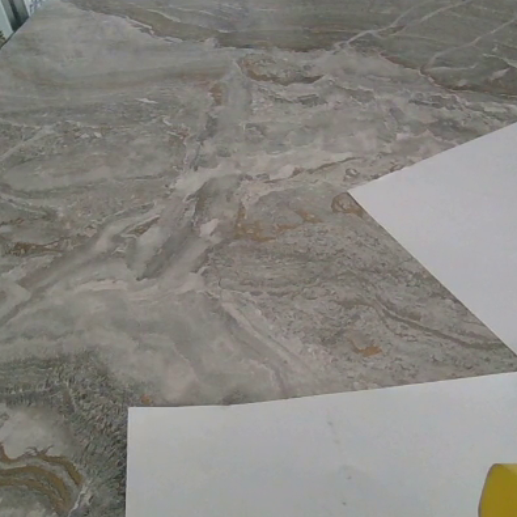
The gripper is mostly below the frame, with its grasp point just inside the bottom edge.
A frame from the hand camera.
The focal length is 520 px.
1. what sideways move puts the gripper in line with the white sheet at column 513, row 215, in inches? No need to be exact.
5 inches right
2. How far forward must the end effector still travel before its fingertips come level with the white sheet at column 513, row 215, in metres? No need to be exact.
0.14 metres
